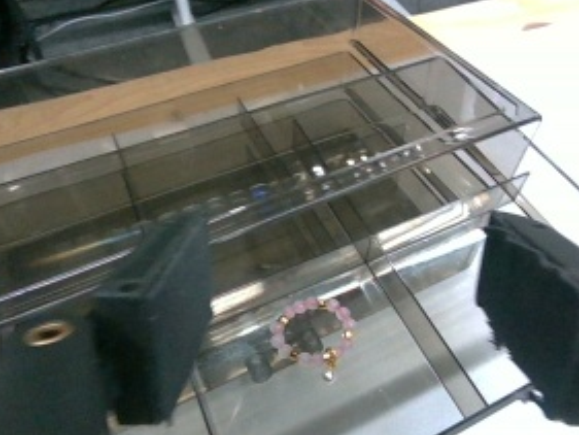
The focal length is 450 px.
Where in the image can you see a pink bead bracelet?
(316, 337)

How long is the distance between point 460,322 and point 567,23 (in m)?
0.342

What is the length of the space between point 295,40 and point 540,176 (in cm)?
18.2

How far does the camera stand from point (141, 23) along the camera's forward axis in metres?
1.514

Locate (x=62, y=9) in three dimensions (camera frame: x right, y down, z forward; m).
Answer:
(-0.782, -0.720, 1.581)

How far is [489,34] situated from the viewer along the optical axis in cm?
42.7

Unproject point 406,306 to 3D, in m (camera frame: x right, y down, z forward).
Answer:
(0.062, 0.047, 0.234)

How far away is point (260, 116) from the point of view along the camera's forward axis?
0.872 ft

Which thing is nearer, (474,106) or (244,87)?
(474,106)

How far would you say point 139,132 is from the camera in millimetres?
248

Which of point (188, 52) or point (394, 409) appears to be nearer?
point (394, 409)

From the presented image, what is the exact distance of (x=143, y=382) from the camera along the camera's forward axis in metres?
0.072

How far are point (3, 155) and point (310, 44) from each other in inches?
6.70

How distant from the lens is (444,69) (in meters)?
0.199

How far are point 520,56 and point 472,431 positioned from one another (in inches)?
12.53

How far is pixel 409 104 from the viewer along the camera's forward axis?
23.2cm

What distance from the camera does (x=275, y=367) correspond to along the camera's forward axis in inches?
8.26

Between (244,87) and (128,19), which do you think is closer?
(244,87)
